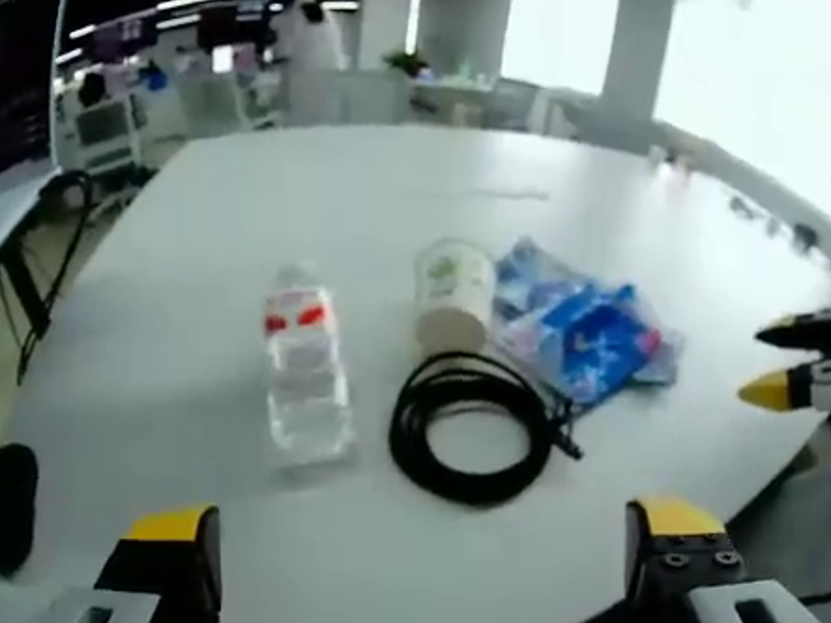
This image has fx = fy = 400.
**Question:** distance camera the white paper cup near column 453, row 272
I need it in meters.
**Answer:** Estimated at 0.301 m.

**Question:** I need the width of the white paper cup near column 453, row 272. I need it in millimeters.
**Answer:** Looks like 56 mm.

